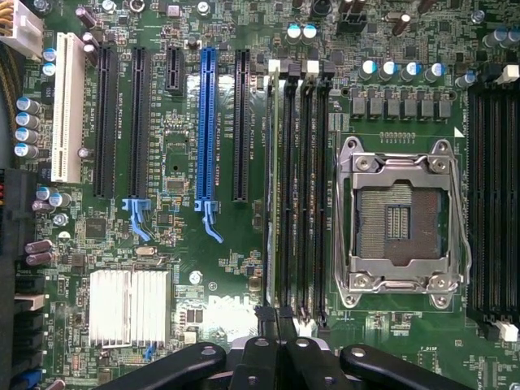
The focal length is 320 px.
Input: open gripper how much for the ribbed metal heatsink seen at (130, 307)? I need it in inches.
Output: Probably around 1.8 inches.
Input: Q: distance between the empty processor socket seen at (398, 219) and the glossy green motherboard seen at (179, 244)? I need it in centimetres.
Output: I'd say 13.5 centimetres.
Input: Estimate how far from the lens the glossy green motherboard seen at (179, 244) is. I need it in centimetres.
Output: Approximately 19.6 centimetres.
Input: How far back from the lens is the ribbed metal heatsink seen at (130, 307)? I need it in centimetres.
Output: That's 18.6 centimetres.
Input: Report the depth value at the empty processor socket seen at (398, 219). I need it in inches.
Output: It's roughly 7.7 inches from the lens.
